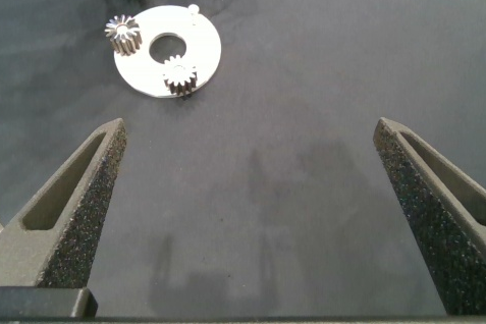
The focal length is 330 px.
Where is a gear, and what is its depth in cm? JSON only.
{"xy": [123, 30], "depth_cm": 40.2}
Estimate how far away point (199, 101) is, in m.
0.412
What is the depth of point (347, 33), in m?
0.449
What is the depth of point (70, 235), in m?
0.077
